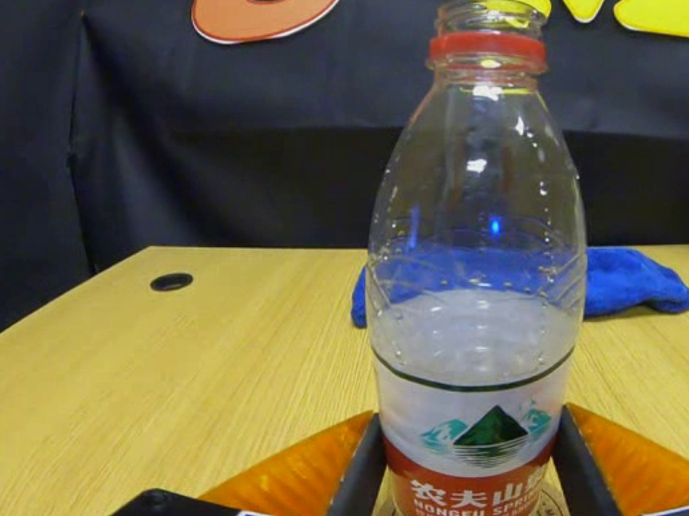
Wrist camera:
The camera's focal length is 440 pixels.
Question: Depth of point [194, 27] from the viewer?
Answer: The distance from the camera to point [194, 27] is 48.1 cm.

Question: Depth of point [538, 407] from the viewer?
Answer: The distance from the camera to point [538, 407] is 8.8 cm.

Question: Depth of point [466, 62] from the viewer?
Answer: The distance from the camera to point [466, 62] is 8.2 cm.

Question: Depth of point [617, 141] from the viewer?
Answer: The distance from the camera to point [617, 141] is 38.2 cm.

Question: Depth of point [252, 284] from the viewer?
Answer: The distance from the camera to point [252, 284] is 43.0 cm.

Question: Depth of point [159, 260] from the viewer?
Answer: The distance from the camera to point [159, 260] is 52.4 cm.

